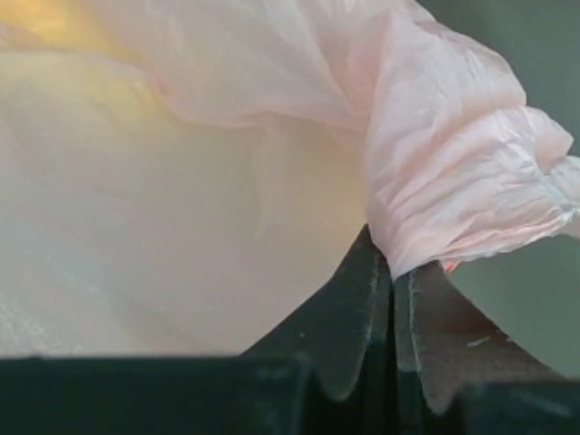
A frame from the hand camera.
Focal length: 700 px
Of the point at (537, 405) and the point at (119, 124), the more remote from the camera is the point at (119, 124).
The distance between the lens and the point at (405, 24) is 0.161 m.
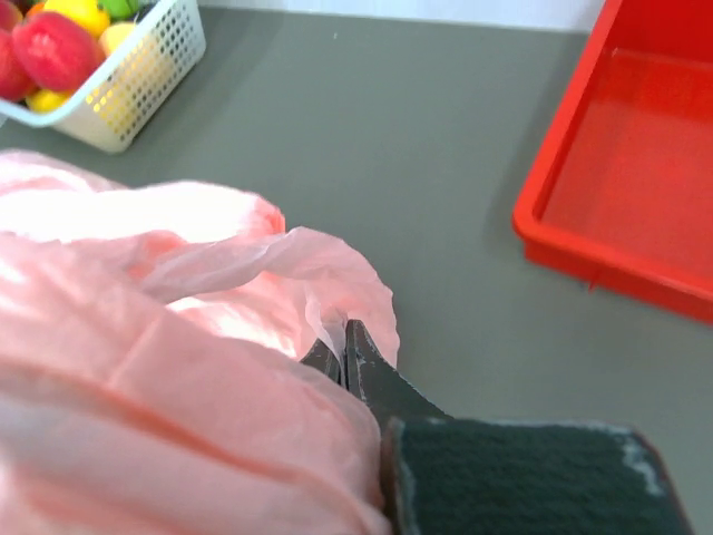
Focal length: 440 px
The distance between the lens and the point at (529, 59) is 0.467 m.
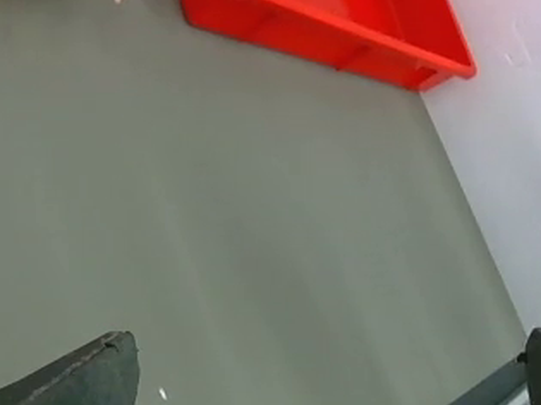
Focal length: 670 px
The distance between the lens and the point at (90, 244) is 0.460 m.
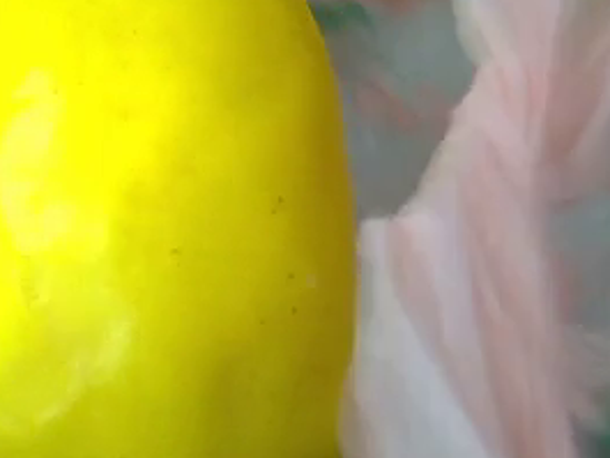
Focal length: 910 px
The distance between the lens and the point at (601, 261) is 0.272 m.
